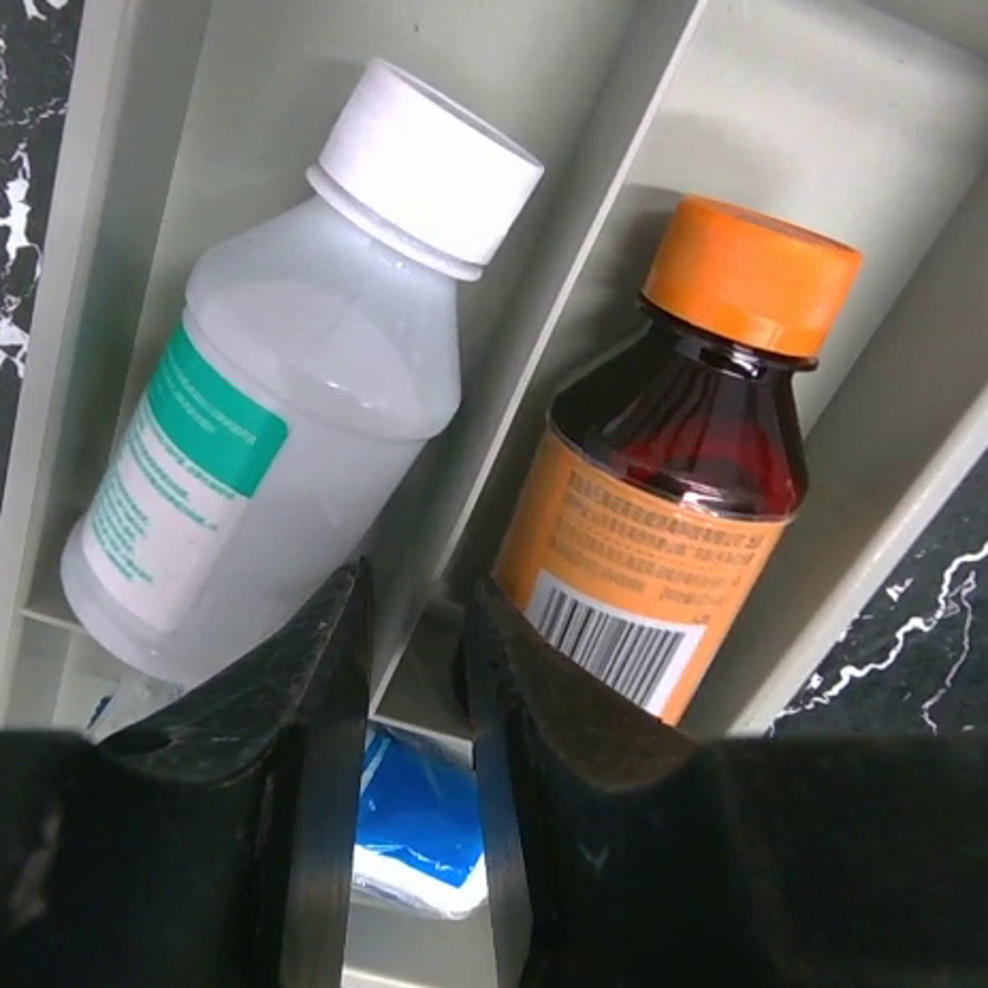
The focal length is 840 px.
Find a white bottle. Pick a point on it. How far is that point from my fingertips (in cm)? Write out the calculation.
Where the fingertips would meet: pixel (416, 588), depth ≈ 14.9 cm
White bottle: pixel (295, 412), depth ≈ 11.8 cm
Ahead = object depth - fingertip depth = 11.8 - 14.9 = -3.1 cm
Right of the fingertips ≈ -1.7 cm
Down from the fingertips ≈ -2.9 cm
Total distance = √(ahead² + right² + down²) = √((-3.1)² + (-1.7)² + (-2.9)²) = 4.6 cm
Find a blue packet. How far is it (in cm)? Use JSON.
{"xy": [410, 807], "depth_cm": 18.4}
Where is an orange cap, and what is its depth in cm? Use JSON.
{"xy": [752, 278], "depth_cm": 11.7}
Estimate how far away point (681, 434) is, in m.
0.124
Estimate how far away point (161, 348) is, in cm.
15.9
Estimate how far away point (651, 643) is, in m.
0.136
